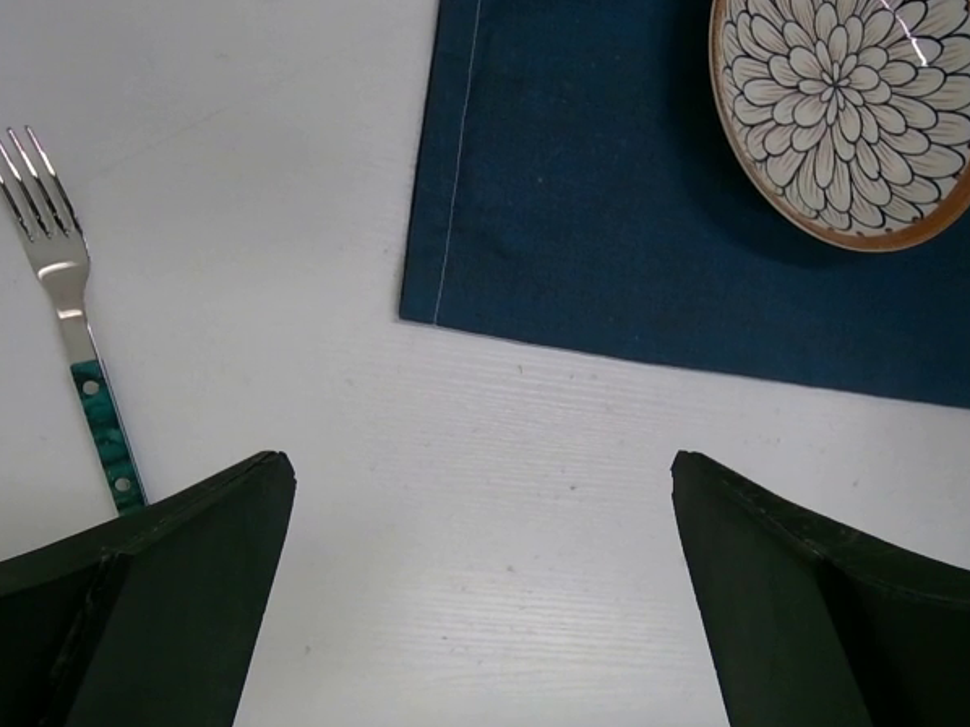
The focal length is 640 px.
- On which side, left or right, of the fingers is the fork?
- From what I can see, left.
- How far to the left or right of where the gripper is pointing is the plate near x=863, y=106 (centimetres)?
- I'd say 22.3 centimeters right.
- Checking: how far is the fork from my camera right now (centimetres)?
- I'd say 27.8 centimeters.
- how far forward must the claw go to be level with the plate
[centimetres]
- About 29.1 centimeters, forward only.
